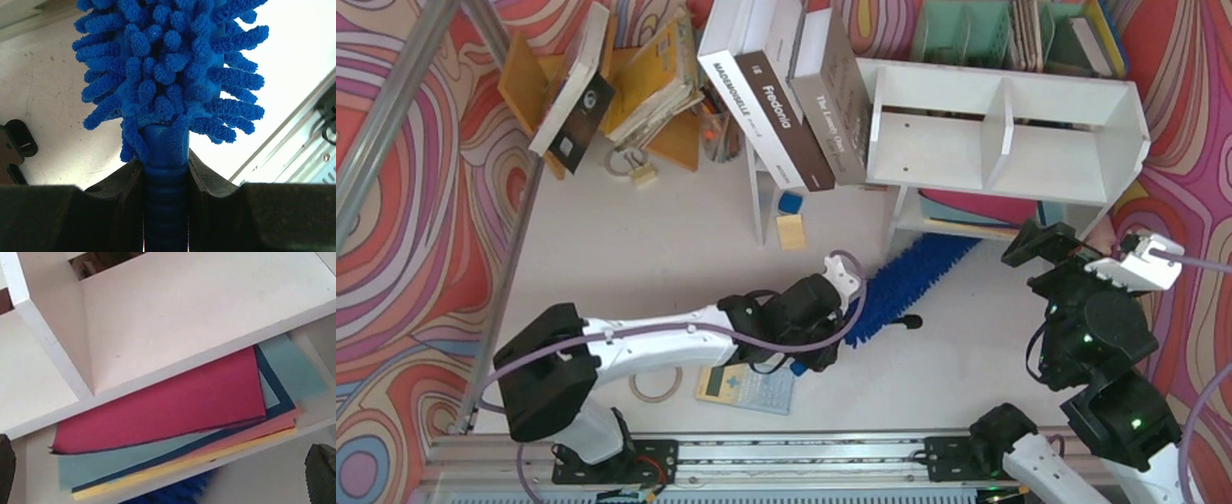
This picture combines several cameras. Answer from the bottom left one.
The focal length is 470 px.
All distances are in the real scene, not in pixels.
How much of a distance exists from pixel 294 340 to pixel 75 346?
0.772 ft

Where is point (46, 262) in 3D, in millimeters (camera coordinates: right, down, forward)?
(-83, -79, 323)

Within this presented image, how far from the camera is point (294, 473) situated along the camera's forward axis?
1.667 ft

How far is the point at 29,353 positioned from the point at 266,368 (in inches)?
8.52

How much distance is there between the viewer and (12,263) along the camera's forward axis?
10.42 inches

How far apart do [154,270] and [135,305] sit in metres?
0.04

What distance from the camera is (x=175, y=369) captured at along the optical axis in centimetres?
32.4

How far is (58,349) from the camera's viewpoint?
29.0 cm

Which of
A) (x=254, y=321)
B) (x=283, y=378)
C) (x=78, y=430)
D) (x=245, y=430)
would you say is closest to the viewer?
(x=254, y=321)

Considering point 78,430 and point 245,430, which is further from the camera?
point 78,430

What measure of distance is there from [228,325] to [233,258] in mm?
77

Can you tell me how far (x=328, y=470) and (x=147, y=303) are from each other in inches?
10.33

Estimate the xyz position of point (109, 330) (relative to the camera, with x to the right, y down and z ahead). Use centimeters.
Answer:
(-4.5, -3.6, 36.4)

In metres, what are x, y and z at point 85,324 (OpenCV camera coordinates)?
(-0.065, -0.042, 0.374)

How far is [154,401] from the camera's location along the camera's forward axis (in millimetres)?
457

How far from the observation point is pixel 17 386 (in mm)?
357

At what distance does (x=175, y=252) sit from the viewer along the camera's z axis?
1.326ft

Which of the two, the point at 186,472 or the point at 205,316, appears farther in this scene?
the point at 186,472

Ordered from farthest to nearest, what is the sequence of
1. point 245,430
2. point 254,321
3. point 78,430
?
point 78,430 → point 245,430 → point 254,321

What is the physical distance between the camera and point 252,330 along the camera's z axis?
12.43 inches

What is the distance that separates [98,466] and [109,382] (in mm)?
128

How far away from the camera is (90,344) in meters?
0.36

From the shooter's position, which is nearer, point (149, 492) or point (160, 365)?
point (160, 365)
